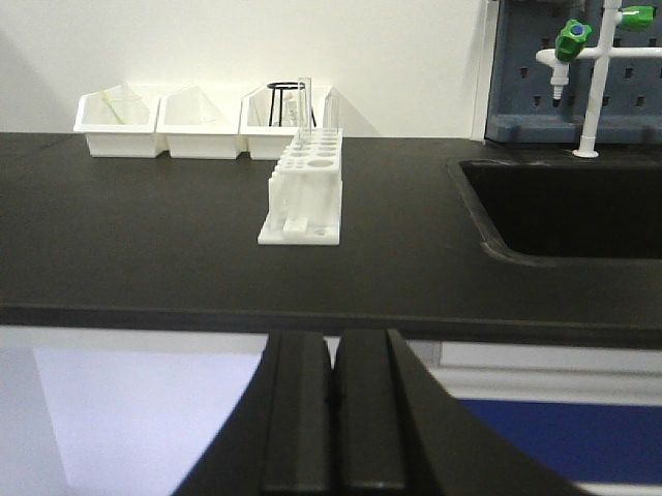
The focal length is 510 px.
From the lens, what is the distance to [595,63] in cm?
92.7

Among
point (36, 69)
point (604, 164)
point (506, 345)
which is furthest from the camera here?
point (36, 69)

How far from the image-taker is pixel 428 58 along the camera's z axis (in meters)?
1.091

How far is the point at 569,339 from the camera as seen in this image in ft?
1.530

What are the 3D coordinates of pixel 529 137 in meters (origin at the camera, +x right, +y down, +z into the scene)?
(0.393, -0.186, 1.023)

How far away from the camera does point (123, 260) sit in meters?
0.582

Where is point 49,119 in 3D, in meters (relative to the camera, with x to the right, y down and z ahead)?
(-0.656, -0.262, 1.208)

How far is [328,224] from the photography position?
63.3cm

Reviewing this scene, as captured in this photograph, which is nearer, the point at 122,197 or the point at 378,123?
the point at 122,197

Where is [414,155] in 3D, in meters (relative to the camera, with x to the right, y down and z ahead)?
(0.163, -0.148, 1.001)

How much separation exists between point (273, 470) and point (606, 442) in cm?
57.0

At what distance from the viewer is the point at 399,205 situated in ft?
2.449

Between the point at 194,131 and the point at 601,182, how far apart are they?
0.747 m

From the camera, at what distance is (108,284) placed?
0.533 metres

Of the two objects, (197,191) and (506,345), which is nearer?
(506,345)

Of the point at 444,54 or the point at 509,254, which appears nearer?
the point at 509,254

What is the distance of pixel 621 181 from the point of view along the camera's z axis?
93.4 cm

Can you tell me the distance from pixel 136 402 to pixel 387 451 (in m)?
1.021

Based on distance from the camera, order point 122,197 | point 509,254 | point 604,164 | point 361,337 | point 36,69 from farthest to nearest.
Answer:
point 36,69 > point 604,164 > point 122,197 > point 509,254 > point 361,337

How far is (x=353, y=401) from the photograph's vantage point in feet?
0.311

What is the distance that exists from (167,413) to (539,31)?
104.4cm

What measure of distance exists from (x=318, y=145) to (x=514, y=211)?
468mm

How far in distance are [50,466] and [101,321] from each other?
76.2 centimetres
